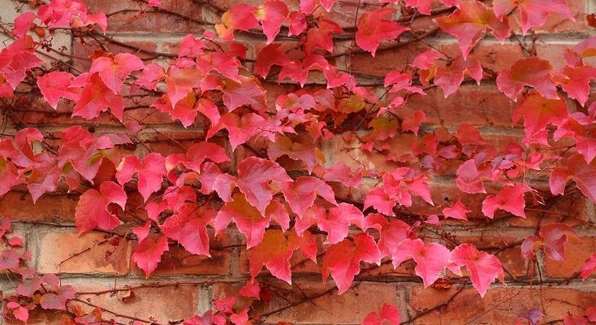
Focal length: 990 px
depth at the red leaf located at (280, 253) (feet) = 4
